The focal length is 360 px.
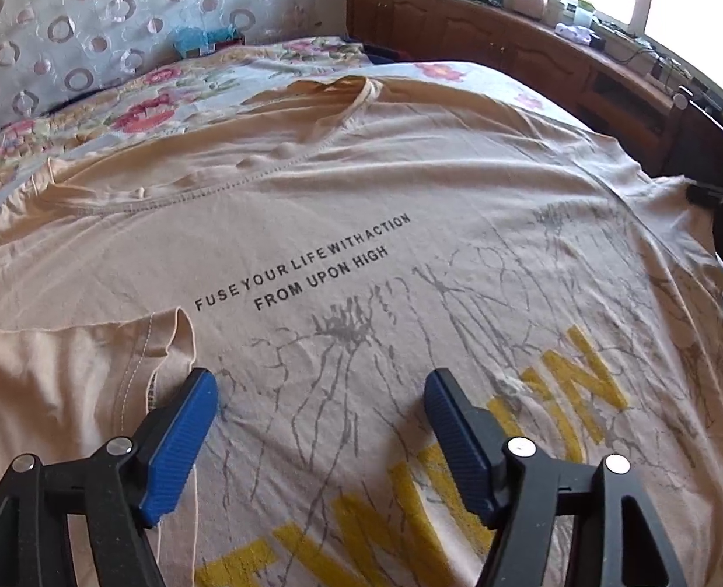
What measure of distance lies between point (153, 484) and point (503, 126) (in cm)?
28.5

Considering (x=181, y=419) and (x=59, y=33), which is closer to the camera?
(x=181, y=419)

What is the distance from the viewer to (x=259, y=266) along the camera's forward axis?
145mm

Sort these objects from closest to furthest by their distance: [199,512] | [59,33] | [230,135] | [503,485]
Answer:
1. [503,485]
2. [199,512]
3. [230,135]
4. [59,33]

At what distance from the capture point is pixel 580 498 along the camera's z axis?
6.2 centimetres

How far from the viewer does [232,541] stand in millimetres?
84

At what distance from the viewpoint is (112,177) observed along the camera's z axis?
0.173m

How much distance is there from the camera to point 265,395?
114mm

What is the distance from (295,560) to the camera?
8.4 cm

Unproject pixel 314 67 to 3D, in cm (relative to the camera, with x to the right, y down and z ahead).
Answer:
(-12.2, -67.3, 91.9)

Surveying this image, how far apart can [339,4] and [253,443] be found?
2.199m

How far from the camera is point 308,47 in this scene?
104.1cm

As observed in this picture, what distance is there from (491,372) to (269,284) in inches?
3.64

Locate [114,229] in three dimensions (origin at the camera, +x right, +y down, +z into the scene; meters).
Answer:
(-0.125, -0.033, 0.151)

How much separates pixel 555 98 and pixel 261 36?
144.2 centimetres

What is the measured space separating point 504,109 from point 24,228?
1.127ft

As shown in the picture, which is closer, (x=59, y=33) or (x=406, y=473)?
(x=406, y=473)

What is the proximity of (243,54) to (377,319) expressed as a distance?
122.0cm

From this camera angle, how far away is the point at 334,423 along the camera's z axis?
4.37 inches

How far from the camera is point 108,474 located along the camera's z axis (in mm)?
56

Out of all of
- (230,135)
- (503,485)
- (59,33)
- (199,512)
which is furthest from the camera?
(59,33)

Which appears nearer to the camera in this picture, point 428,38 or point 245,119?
point 245,119

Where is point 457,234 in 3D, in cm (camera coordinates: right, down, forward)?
(4.6, -2.8, 16.7)
